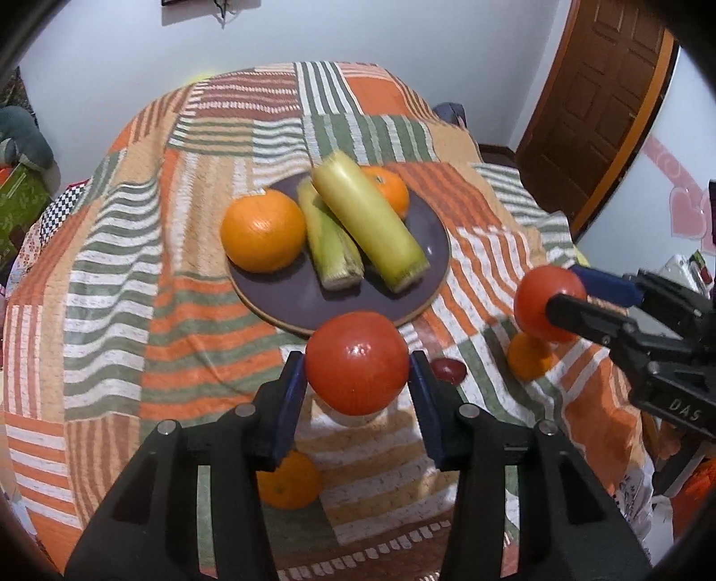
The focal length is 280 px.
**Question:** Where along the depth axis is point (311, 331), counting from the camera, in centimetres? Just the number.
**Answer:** 17.3

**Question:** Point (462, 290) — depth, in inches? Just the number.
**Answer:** 8.5

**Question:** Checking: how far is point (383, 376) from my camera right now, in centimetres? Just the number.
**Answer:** 10.1

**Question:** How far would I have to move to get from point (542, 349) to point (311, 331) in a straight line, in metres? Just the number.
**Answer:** 0.158

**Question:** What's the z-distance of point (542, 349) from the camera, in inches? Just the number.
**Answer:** 6.1

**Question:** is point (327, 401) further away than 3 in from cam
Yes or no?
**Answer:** Yes

